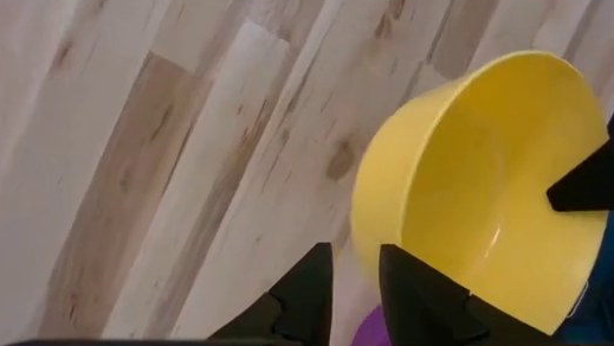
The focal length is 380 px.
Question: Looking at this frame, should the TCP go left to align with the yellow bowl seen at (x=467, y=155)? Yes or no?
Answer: No

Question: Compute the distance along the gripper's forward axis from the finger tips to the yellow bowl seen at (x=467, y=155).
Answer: Around 7.8 cm to go.

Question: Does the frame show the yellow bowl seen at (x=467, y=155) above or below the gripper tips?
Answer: In the frame, the yellow bowl seen at (x=467, y=155) is above the gripper tips.

